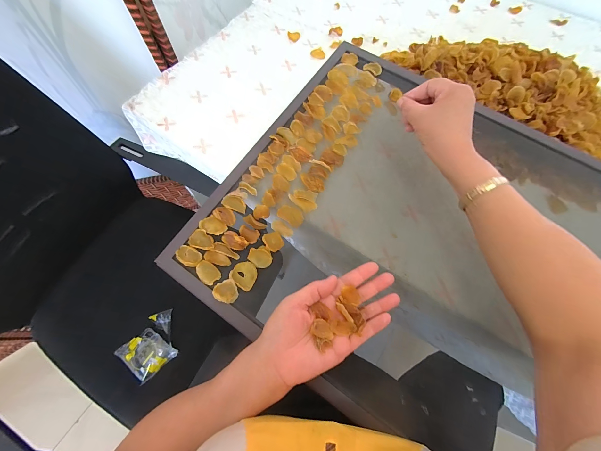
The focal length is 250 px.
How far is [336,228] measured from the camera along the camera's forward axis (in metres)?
0.371

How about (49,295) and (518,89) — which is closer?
(518,89)

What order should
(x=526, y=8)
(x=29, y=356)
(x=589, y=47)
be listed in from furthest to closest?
1. (x=29, y=356)
2. (x=526, y=8)
3. (x=589, y=47)

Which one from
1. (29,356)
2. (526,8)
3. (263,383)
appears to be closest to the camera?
(263,383)

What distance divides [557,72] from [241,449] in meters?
0.669

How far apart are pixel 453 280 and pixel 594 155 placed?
11.89 inches

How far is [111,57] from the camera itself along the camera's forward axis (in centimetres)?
55.4

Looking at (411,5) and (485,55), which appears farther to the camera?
(411,5)

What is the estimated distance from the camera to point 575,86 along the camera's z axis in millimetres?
402

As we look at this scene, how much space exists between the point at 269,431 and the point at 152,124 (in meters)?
0.488

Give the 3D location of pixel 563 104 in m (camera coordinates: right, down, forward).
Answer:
(0.416, -0.192, 0.400)

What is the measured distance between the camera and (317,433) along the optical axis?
0.774ft

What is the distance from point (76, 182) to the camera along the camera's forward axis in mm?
652

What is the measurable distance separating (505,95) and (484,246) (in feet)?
1.030

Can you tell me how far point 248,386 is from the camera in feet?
0.867

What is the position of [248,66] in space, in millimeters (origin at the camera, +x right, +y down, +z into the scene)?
(-103, -318, 505)

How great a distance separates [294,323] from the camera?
10.43 inches

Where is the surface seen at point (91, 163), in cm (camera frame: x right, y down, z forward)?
(-55.3, -16.4, 66.7)

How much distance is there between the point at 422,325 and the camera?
17.79 inches

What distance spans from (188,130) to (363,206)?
0.325 metres

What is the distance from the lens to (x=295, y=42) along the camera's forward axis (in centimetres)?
53.8

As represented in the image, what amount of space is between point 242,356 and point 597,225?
540mm
